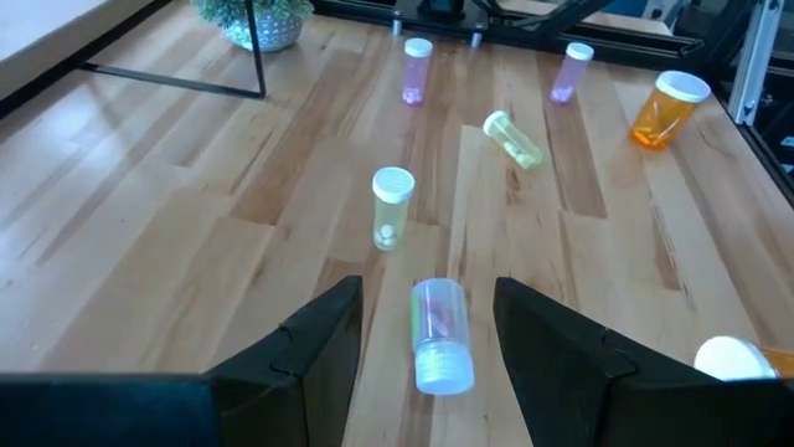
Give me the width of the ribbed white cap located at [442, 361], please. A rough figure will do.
3 cm
